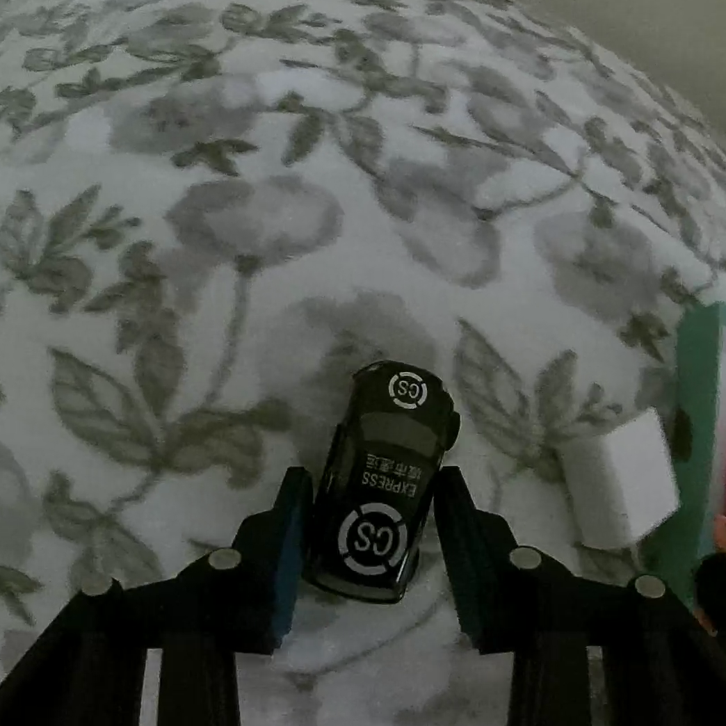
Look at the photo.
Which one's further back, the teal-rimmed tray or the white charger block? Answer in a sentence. For the teal-rimmed tray versus the white charger block, the deeper object is the teal-rimmed tray.
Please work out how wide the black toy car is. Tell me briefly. The black toy car is approximately 3.1 cm in width.
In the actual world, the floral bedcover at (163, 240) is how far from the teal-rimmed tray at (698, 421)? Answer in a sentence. The estimated distance from the teal-rimmed tray to the floral bedcover is 23.6 cm.
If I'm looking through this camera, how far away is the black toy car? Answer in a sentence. The black toy car has a depth from the camera of 10.7 cm.
